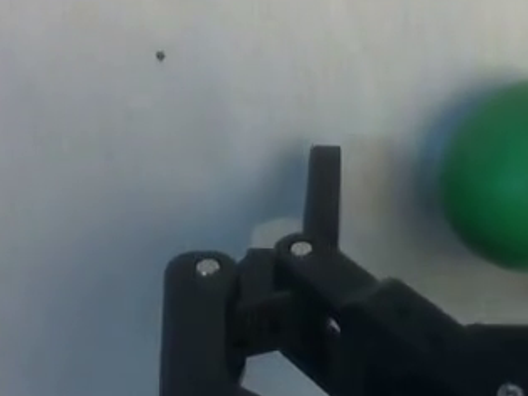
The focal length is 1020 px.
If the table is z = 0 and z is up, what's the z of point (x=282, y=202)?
0.0 cm.
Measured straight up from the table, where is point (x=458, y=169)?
2.7 cm.
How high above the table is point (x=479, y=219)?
3.6 cm.
